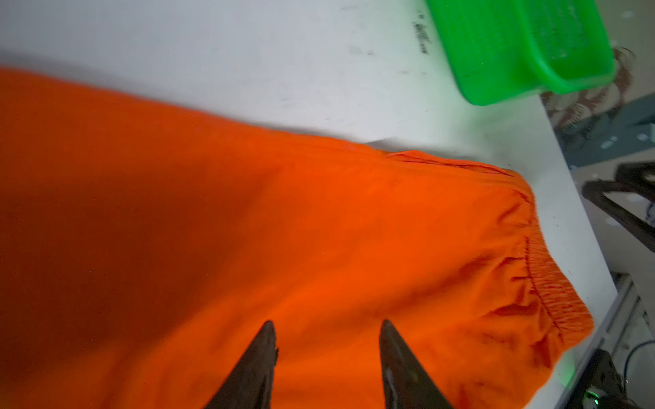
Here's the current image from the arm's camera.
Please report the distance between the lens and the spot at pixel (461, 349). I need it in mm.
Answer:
~220 mm
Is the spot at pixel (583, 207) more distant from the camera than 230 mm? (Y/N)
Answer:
Y
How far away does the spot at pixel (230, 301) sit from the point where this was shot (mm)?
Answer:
~151 mm
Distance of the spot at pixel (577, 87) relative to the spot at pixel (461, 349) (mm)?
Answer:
~300 mm
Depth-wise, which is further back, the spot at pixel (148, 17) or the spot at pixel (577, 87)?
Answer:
the spot at pixel (577, 87)
